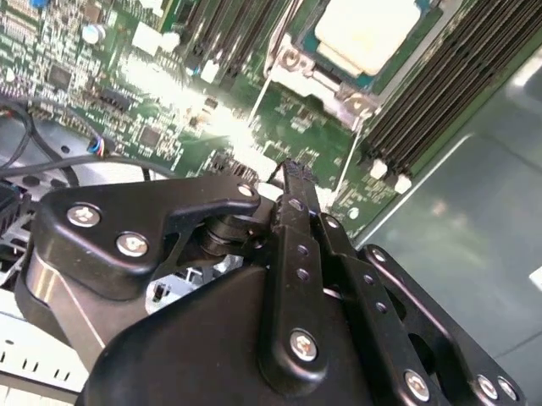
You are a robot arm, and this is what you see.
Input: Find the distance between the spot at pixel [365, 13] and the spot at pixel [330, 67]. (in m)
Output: approximately 0.030 m
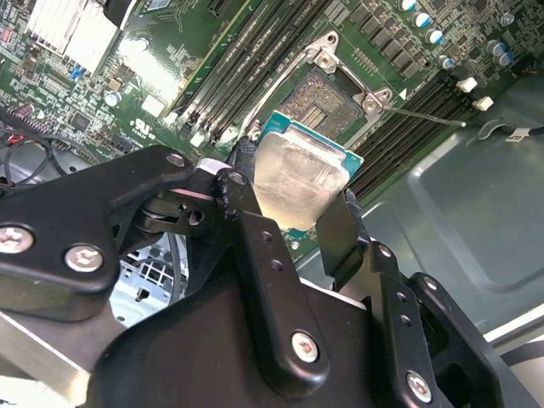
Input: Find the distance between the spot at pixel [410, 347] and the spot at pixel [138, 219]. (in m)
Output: approximately 0.079 m
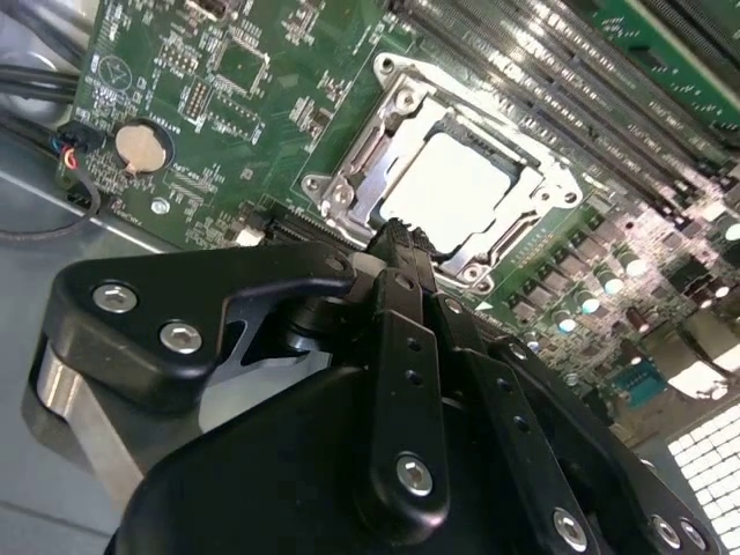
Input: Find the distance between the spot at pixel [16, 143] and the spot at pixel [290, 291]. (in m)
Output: approximately 0.185 m
